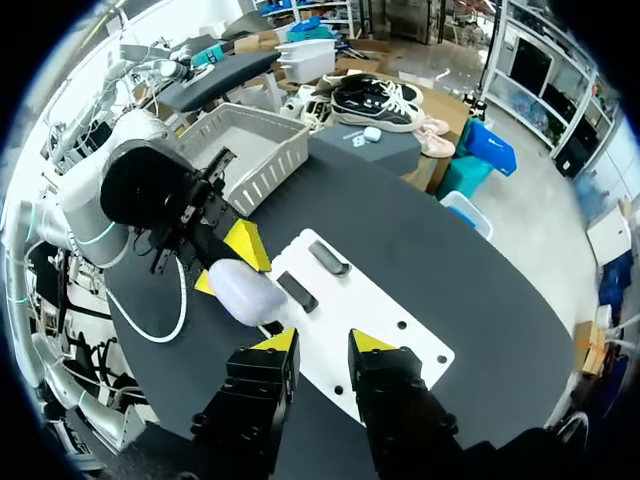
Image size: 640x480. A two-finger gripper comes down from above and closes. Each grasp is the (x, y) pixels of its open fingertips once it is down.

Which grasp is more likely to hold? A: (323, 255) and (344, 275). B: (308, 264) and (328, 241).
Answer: B

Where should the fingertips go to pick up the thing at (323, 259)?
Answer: [[320, 274], [341, 252]]

